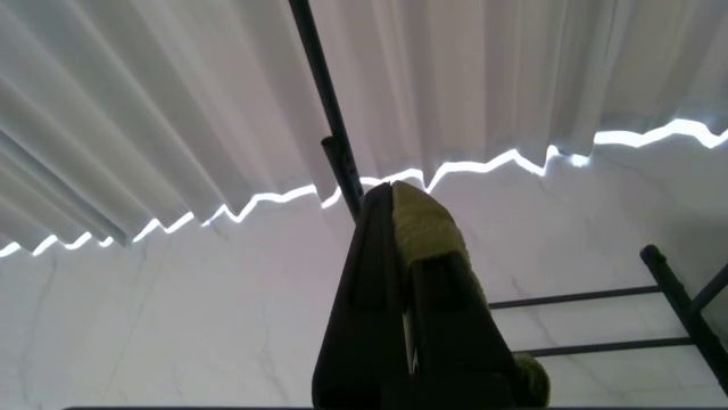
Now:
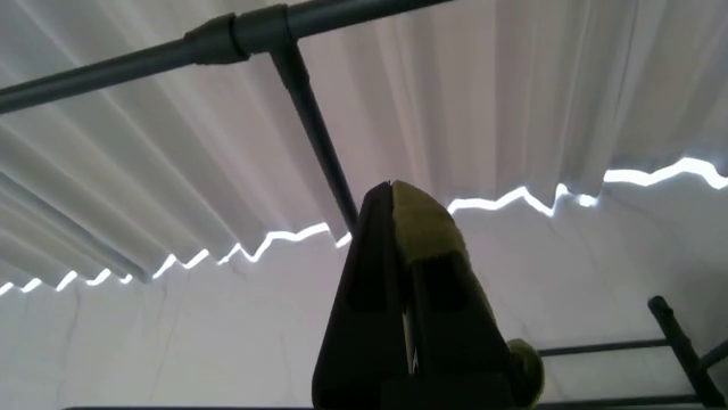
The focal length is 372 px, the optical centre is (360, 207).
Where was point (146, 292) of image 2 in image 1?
[125, 256]
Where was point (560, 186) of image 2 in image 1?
[550, 147]
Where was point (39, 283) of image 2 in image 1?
[17, 247]
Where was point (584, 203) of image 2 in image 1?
[576, 163]
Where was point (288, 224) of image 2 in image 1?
[274, 185]
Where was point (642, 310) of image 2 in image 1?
[633, 259]
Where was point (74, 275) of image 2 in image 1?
[54, 238]
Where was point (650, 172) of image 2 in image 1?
[641, 133]
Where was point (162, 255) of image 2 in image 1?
[145, 218]
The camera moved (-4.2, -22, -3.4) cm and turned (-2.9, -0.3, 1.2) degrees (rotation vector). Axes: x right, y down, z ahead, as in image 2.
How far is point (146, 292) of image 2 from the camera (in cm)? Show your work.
In image 1: (125, 256)
Lens distortion: small
Without the rotation = (125, 256) rotated by (2.9, 0.3, -1.2) degrees = (130, 242)
Shift in y = 242 - 292 = -50 px
Pixels from centre = 242 - 207 = 35 px
Depth = (focal length * move down - pixels from centre * move ahead) / shift = (372 * (-22) - 35 * (-3.4)) / (-50) = (-8184 - (-119)) / (-50) = -8065 / (-50) = 161.3 cm
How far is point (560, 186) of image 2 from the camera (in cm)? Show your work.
In image 1: (550, 147)
Lens distortion: small
Without the rotation = (550, 147) rotated by (2.9, 0.3, -1.2) degrees = (553, 123)
Shift in y = 123 - 186 = -63 px
Pixels from centre = 123 - 207 = -84 px
Depth = (focal length * move down - pixels from centre * move ahead) / shift = (372 * (-22) - (-84) * (-3.4)) / (-63) = (-8184 - 285.6) / (-63) = -8469.6 / (-63) = 134.4 cm
